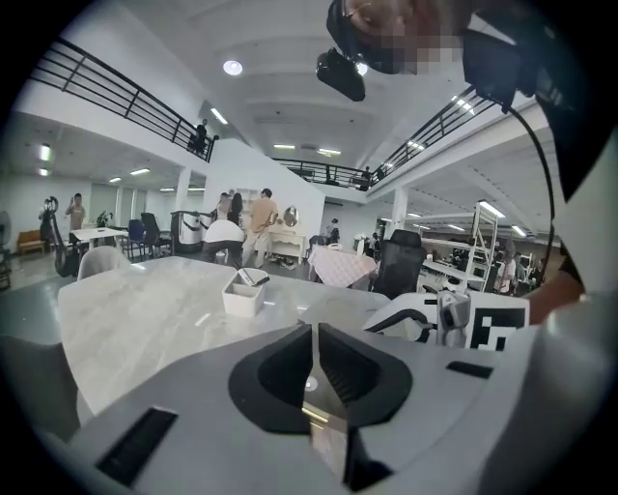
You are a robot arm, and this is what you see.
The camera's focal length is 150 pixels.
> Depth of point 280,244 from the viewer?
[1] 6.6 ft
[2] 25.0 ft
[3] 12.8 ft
3
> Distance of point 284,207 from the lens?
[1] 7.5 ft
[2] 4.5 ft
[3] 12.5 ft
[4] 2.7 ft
3
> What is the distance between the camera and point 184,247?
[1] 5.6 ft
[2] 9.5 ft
2
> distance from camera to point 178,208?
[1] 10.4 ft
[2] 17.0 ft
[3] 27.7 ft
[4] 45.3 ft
1
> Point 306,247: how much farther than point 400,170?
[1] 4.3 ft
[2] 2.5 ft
1
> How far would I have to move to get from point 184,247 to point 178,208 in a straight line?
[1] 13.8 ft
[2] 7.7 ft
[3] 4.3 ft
3
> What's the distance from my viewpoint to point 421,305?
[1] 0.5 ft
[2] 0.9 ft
1
